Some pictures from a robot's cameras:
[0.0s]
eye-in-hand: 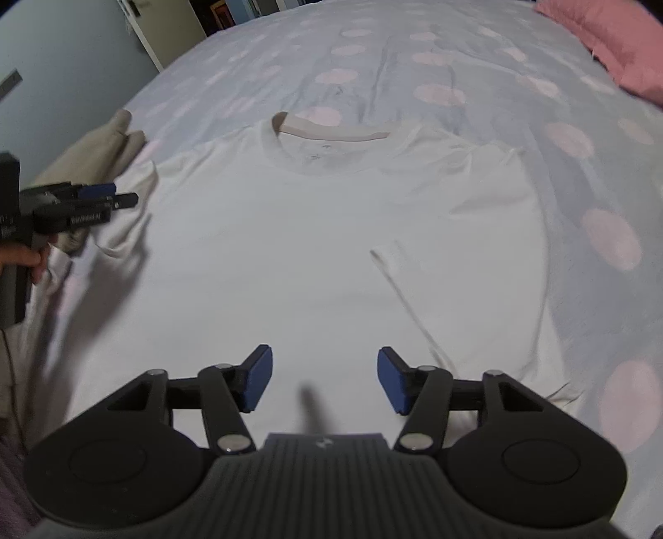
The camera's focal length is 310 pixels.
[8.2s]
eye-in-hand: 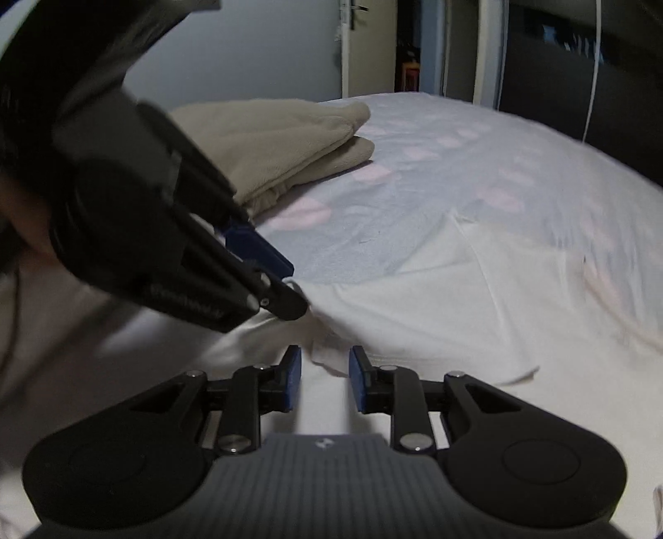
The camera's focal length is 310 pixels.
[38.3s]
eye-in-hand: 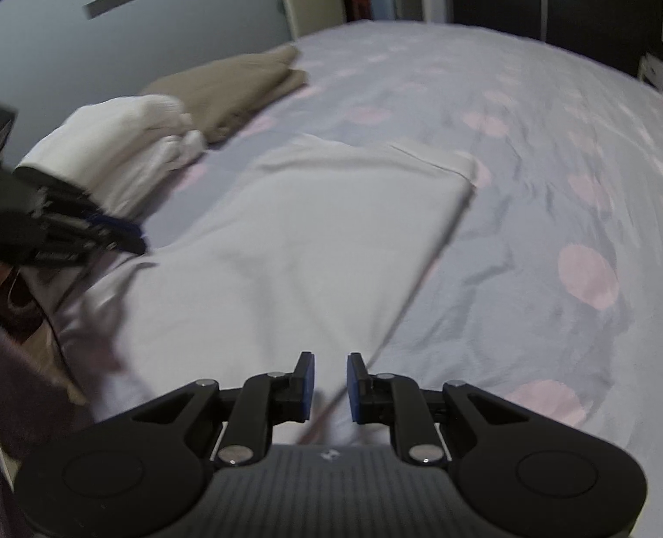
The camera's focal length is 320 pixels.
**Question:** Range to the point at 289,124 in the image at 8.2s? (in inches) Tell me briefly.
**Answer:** 15.1 in from the camera.

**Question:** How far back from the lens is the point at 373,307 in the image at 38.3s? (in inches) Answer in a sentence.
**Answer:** The depth is 8.9 in.

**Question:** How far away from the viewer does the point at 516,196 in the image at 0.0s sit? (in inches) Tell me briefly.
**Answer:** Somewhere near 8.4 in.

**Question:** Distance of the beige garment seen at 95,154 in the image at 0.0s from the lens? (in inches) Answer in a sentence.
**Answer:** Its depth is about 16.1 in.

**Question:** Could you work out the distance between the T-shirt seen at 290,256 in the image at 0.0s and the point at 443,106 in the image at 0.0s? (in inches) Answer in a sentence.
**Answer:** It comes to 11.0 in.

